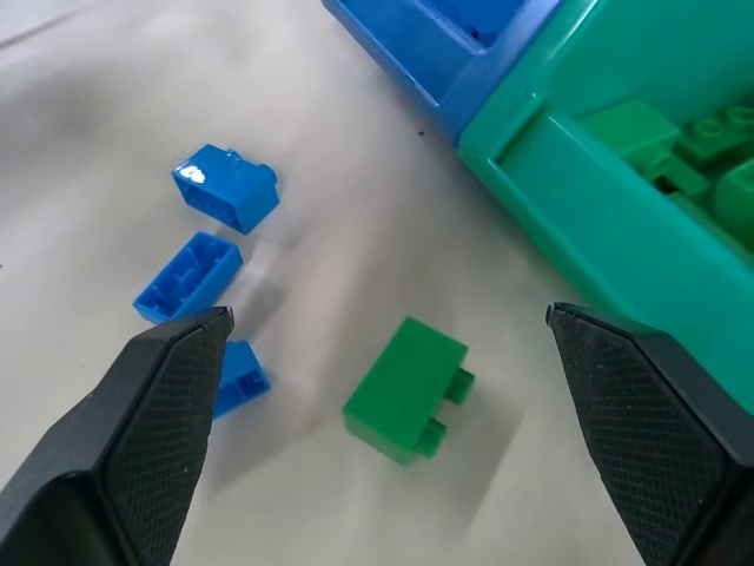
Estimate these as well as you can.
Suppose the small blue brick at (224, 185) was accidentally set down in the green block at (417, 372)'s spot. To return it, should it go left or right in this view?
Left.

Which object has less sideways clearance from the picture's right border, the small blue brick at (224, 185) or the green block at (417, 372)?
The green block.

